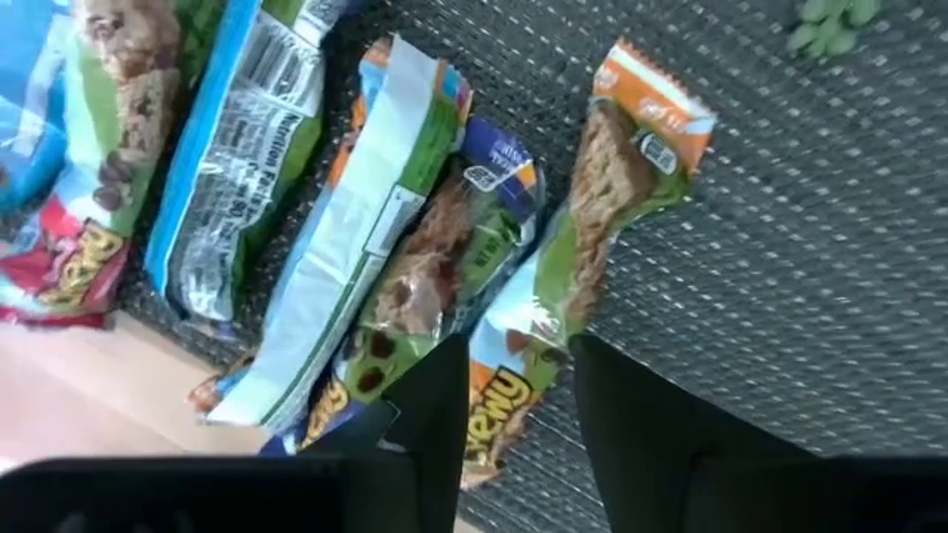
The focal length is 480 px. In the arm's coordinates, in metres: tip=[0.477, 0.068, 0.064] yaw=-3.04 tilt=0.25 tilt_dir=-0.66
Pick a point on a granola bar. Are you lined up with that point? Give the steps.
Granola bar: pixel (511, 388)
Going straight down, the gripper lands at: (530, 327)
Error right in the image ≈ -0.005 m
Error up in the image ≈ -0.019 m
Image right, in the arm's axes = (cos(yaw), sin(yaw)) = (cos(-3.04), sin(-3.04)) = (-0.995, -0.101)
Image up, in the arm's axes = (-sin(yaw), cos(yaw)) = (0.101, -0.995)
Move = error right * image right + error up * image up = -0.005 * (-0.995, -0.101) + (-0.019) * (0.101, -0.995) = (0.003, 0.019) m
Goal = tip + move = (0.477, 0.068) + (0.003, 0.019) = (0.480, 0.087) m
Distance to move = sqrt(0.003^2 + 0.019^2) = 0.019 m
Lined up (within 0.02 m)? 0.019 < 0.02, so yes
